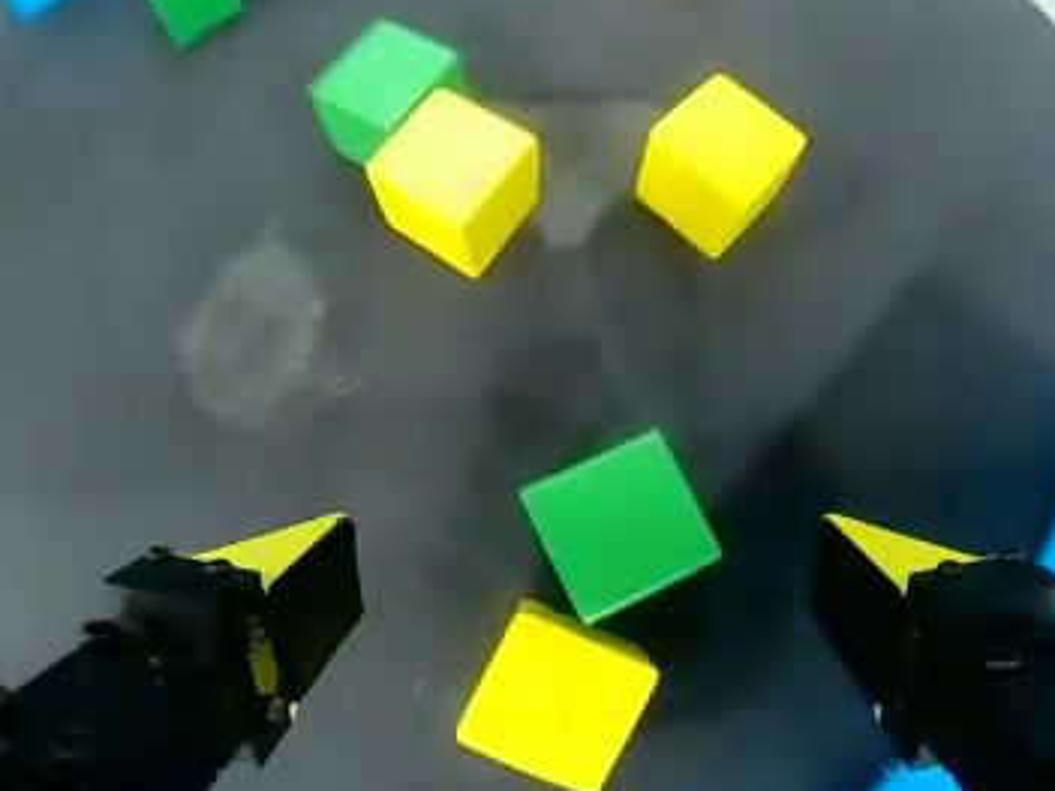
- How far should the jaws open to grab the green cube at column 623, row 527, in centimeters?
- It's about 2.9cm across.
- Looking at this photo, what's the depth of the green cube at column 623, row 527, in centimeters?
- I'd estimate 11.3cm.
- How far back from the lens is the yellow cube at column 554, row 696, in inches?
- That's 3.9in.
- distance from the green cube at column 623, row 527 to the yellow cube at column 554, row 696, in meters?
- About 0.035m, straight-line.
